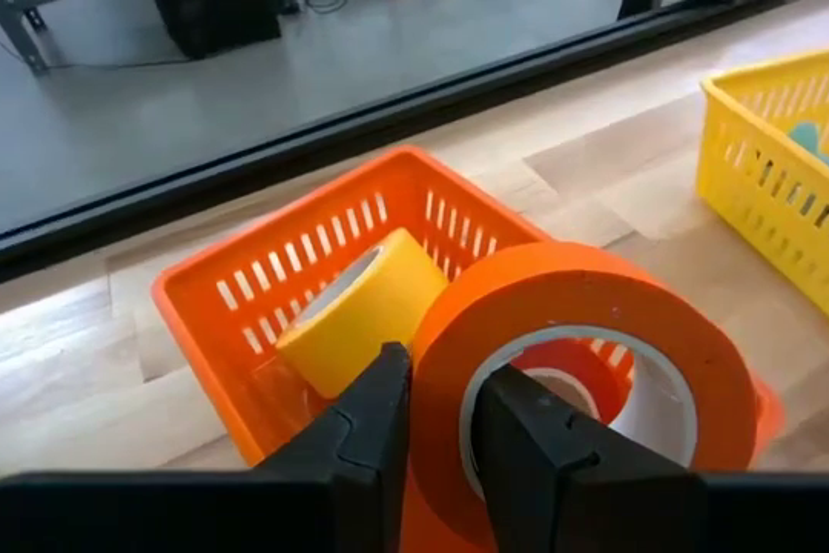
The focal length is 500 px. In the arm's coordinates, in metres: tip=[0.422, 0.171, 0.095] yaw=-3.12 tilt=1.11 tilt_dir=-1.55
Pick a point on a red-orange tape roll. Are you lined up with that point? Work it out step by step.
Red-orange tape roll: at (553, 291)
Where the gripper would land if it went straight down: (438, 368)
Error right in the image: about 0.018 m
Error up in the image: about -0.004 m
Image right, in the arm's axes = (cos(yaw), sin(yaw)) = (cos(-3.12), sin(-3.12)) = (-1.000, -0.022)
Image up, in the arm's axes = (-sin(yaw), cos(yaw)) = (0.022, -1.000)
Move = error right * image right + error up * image up = 0.018 * (-1.000, -0.022) + (-0.004) * (0.022, -1.000) = (-0.018, 0.004) m
New position = tip + move = (0.422, 0.171) + (-0.018, 0.004) = (0.404, 0.175) m
Distance to move = sqrt((-0.018)^2 + 0.004^2) = 0.018 m
Lined up (within 0.02 m)? 0.018 < 0.02, so yes
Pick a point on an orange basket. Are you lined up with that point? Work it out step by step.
Orange basket: at (240, 289)
Where the gripper would land if it went straight down: (438, 368)
Error right in the image: about -0.067 m
Error up in the image: about 0.064 m
Image right, in the arm's axes = (cos(yaw), sin(yaw)) = (cos(-3.12), sin(-3.12)) = (-1.000, -0.022)
Image up, in the arm's axes = (-sin(yaw), cos(yaw)) = (0.022, -1.000)
Move = error right * image right + error up * image up = -0.067 * (-1.000, -0.022) + 0.064 * (0.022, -1.000) = (0.068, -0.063) m
New position = tip + move = (0.422, 0.171) + (0.068, -0.063) = (0.490, 0.108) m
Distance to move = sqrt(0.068^2 + (-0.063)^2) = 0.093 m
Lined up (within 0.02 m)? 0.093 >= 0.02, so no
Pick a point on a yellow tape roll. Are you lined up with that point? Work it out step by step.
Yellow tape roll: at (366, 312)
Where the gripper would land if it went straight down: (438, 368)
Error right in the image: about -0.018 m
Error up in the image: about 0.038 m
Image right, in the arm's axes = (cos(yaw), sin(yaw)) = (cos(-3.12), sin(-3.12)) = (-1.000, -0.022)
Image up, in the arm's axes = (-sin(yaw), cos(yaw)) = (0.022, -1.000)
Move = error right * image right + error up * image up = -0.018 * (-1.000, -0.022) + 0.038 * (0.022, -1.000) = (0.019, -0.038) m
New position = tip + move = (0.422, 0.171) + (0.019, -0.038) = (0.441, 0.133) m
Distance to move = sqrt(0.019^2 + (-0.038)^2) = 0.042 m
Lined up (within 0.02 m)? 0.042 >= 0.02, so no
